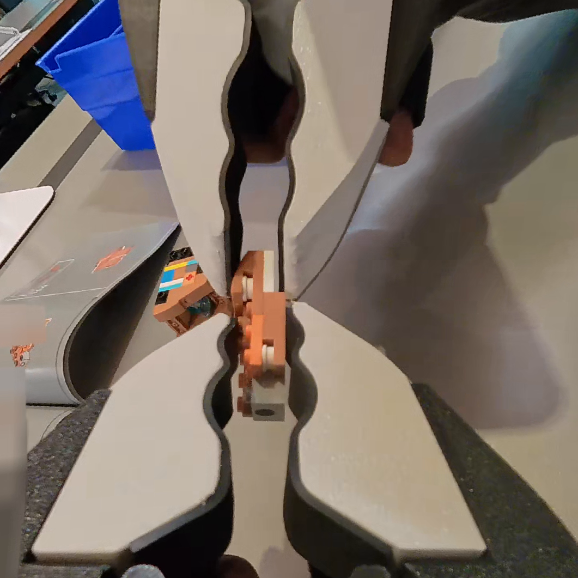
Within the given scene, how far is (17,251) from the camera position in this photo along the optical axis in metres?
0.43

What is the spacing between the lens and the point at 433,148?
0.961ft

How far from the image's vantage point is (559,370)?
17.8 cm

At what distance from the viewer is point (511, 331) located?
0.642 ft

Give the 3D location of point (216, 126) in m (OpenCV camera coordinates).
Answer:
(-0.022, -0.046, 0.133)

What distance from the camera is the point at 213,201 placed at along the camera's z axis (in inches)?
5.17

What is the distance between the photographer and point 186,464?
7.2 centimetres

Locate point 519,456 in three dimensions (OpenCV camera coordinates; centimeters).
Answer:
(8.5, 6.3, 16.2)

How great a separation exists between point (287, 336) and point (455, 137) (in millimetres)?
221

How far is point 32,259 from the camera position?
0.41m

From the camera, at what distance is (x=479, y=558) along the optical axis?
0.06 metres

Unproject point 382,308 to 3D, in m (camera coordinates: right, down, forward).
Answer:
(0.047, 0.012, 0.228)

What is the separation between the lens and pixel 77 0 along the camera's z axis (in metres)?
1.91
